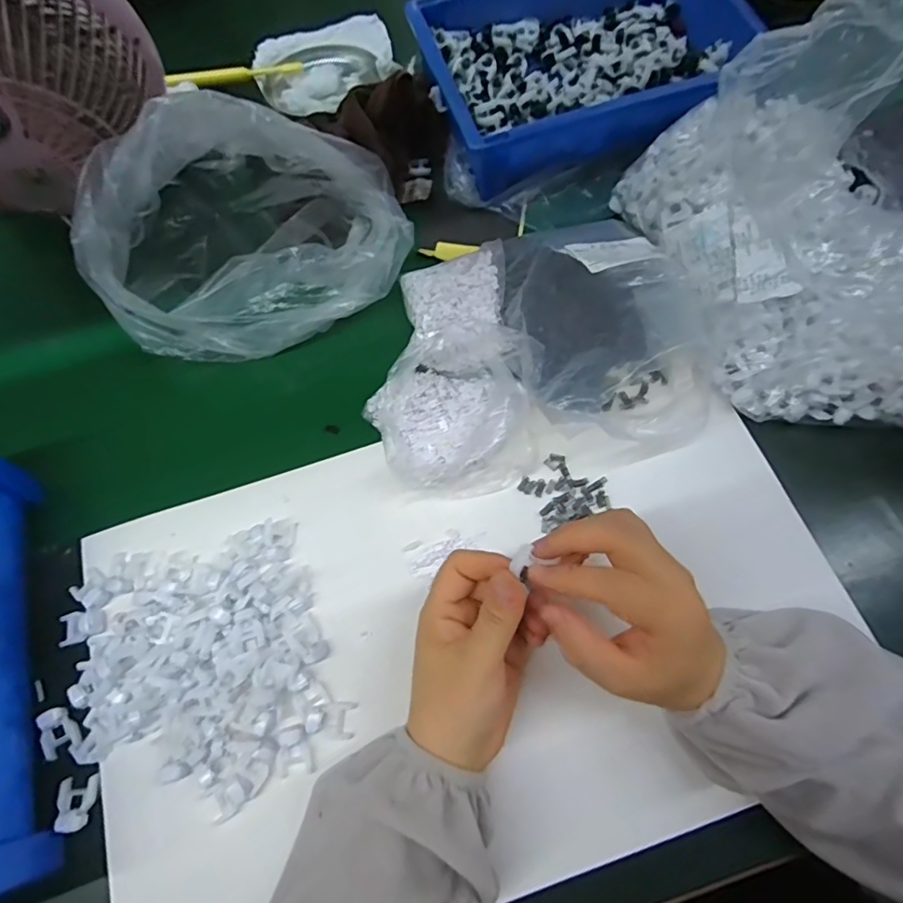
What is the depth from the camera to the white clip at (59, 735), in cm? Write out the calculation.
Edges: (55, 707), (55, 761)
True span parallel to the image plane ~ 3.6 cm
Apparent span = 761 - 707 = 54 px
Focal length ~ 520 px
Depth = focal length * true span / apparent span = 520 * 3.6 / 54 = 34.7 cm
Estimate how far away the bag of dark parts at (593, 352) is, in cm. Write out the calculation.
Edges: (614, 221), (614, 437)
True span parallel to the image plane ~ 16.5 cm
Apparent span = 437 - 221 = 216 px
Depth = focal length * true span / apparent span = 520 * 16.5 / 216 = 39.7 cm
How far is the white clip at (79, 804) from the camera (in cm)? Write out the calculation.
Edges: (71, 776), (65, 835)
True span parallel to the image plane ~ 3.7 cm
Apparent span = sqrt((71 - 65)**2 + (835 - 776)**2) = 59 px
Depth = focal length * true span / apparent span = 520 * 3.7 / 59 = 32.6 cm
